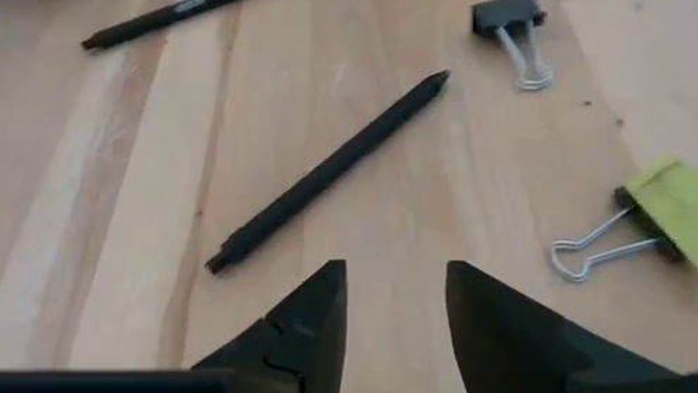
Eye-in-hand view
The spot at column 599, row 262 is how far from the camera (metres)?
0.168 m
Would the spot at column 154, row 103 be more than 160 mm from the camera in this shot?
yes
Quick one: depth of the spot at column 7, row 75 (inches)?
11.5 in
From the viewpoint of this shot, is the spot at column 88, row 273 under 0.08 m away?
no
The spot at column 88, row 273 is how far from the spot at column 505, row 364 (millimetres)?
188 mm
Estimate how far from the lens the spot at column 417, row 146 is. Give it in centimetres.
21.1 cm
